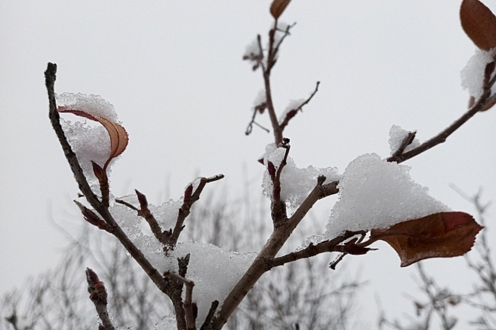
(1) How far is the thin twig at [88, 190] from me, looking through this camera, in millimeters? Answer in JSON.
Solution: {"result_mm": 226}
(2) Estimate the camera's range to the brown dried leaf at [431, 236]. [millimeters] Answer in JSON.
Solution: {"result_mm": 224}
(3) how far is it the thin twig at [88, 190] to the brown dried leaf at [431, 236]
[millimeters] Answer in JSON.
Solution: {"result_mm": 130}
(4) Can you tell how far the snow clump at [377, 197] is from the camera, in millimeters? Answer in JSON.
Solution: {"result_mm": 239}
